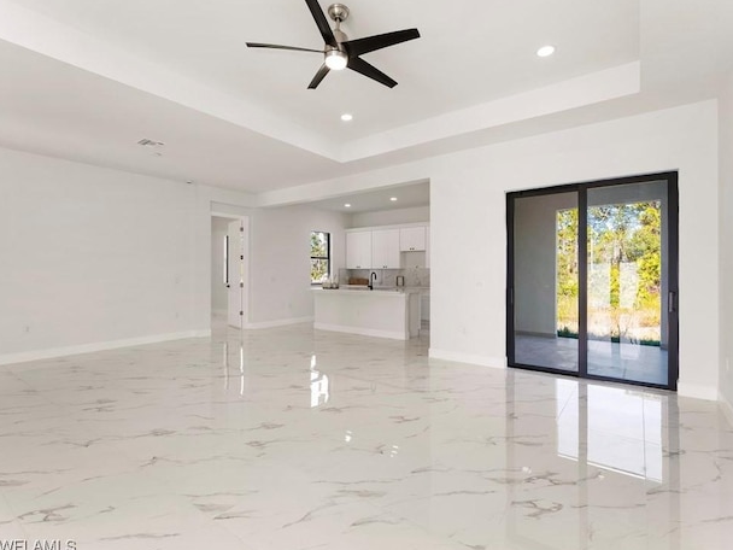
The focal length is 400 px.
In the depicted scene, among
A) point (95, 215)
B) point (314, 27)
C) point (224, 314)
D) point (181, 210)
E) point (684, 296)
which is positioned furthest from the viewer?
point (224, 314)

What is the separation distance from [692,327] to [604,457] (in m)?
2.11

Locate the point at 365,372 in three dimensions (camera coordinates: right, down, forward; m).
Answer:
(-0.01, 1.19, 4.96)

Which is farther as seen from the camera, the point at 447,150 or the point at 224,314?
the point at 224,314

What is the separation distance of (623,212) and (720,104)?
1.23 meters

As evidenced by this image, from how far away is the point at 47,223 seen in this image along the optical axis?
573cm

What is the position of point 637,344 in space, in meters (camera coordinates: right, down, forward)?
(2.98, 0.76, 4.42)

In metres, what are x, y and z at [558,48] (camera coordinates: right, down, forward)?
(1.60, -1.87, 3.33)

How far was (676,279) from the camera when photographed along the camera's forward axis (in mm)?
3980

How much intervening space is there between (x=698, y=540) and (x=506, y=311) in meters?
3.37

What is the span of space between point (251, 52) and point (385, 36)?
137 cm

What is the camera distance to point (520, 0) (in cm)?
275

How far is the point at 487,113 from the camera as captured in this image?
4406 millimetres

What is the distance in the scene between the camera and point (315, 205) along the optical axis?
9.70 metres

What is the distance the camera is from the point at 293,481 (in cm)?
233

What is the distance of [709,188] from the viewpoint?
376 cm

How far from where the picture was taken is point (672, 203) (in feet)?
13.3

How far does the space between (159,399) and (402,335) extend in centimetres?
440

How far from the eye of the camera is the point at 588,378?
456 centimetres

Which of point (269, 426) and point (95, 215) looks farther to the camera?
point (95, 215)

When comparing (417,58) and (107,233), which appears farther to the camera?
(107,233)

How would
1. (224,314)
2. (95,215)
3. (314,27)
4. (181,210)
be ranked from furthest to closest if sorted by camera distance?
(224,314), (181,210), (95,215), (314,27)

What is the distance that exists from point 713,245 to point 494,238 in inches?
84.1
